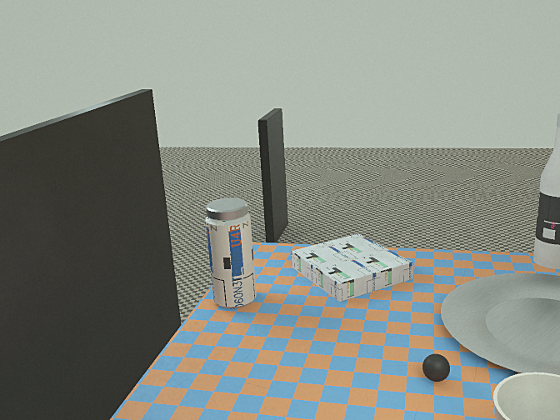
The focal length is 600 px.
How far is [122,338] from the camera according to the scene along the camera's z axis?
0.965m

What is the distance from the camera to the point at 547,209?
2.936 feet

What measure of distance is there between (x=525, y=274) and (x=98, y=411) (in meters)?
0.660

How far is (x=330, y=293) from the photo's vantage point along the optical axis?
0.872 metres

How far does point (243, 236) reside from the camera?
2.690 feet

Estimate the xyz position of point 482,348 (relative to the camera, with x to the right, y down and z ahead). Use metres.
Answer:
(0.237, 0.162, 0.699)

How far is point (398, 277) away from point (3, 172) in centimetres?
54.9

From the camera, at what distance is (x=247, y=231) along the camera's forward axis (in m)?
0.824

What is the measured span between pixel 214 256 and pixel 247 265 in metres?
0.047

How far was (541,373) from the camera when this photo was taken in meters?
0.526

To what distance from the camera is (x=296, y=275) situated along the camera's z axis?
944 millimetres

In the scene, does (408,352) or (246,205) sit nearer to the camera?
(408,352)

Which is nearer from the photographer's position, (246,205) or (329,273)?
(246,205)

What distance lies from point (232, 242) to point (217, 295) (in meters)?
0.088

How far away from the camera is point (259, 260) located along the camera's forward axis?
1.007 m

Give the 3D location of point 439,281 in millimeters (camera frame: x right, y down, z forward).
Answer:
(238, 107, 896)
